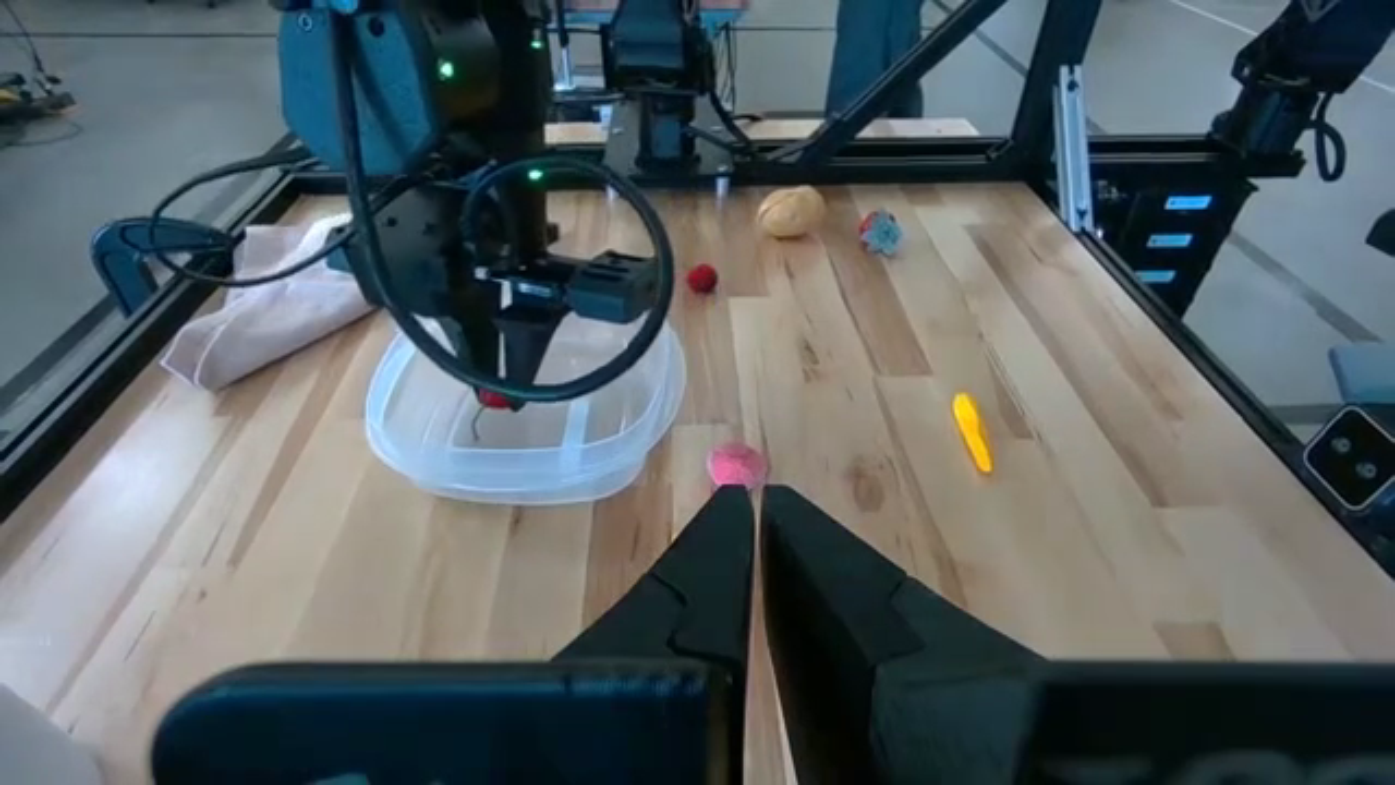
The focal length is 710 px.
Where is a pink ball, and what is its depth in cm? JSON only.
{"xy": [737, 467], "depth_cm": 40.5}
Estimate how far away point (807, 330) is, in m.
0.519
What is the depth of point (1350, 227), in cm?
256.3
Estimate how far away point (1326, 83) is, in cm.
65.6
